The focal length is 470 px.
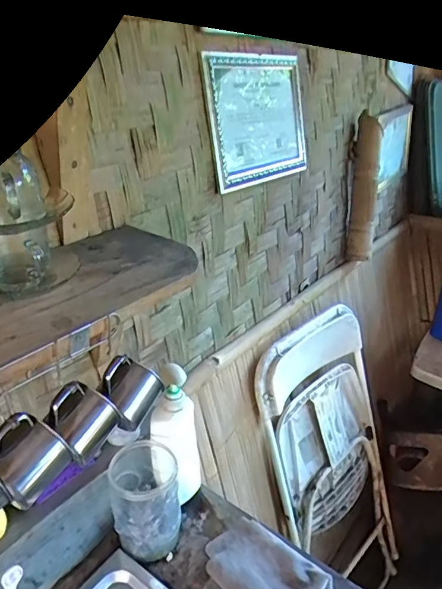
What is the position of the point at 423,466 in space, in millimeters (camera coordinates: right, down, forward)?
(696, 590, 1604)

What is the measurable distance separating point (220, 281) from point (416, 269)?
1130mm

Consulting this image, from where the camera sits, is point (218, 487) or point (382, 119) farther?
point (382, 119)

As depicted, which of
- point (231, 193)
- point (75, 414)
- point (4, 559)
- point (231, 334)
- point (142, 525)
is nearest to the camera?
point (75, 414)

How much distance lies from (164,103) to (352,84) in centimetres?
69.3

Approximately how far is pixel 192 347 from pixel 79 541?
38.9cm

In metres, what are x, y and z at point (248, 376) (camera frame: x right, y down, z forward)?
(0.065, 0.194, 1.100)

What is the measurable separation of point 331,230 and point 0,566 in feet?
3.619

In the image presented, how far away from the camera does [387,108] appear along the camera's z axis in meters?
1.401

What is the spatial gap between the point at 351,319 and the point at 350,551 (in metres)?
0.736

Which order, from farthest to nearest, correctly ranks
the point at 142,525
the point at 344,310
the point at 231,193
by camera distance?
1. the point at 344,310
2. the point at 231,193
3. the point at 142,525

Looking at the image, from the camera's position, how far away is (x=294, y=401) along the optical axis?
123.0cm

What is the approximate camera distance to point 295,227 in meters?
1.188

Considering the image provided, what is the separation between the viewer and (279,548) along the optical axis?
0.698 m

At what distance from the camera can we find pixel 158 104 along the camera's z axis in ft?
2.501

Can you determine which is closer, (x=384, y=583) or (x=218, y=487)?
(x=218, y=487)

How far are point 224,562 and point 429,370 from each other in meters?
1.166

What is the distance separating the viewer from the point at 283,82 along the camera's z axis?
3.288 ft

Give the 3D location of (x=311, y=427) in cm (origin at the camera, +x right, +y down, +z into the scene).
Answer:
(24.0, 35.1, 123.6)

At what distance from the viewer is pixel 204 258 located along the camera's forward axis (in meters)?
0.925

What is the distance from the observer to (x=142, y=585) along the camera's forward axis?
65.8cm

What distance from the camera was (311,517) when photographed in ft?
4.034

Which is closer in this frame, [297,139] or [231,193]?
[231,193]
